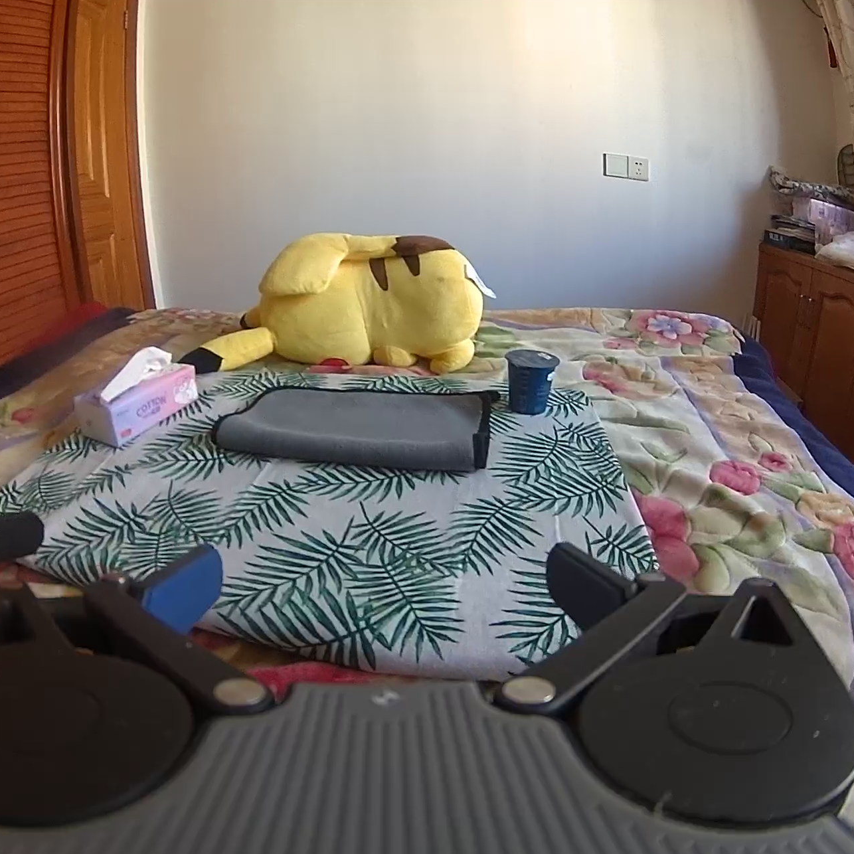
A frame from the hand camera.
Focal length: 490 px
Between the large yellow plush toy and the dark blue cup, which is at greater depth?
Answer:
The large yellow plush toy, by depth.
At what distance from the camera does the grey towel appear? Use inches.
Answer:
Close to 21.2in.
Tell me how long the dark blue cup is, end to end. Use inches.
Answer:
Roughly 3.1in.
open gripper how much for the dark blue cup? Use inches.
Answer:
It measures about 2.1in.
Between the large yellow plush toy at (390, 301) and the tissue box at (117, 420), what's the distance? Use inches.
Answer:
Close to 17.8in.
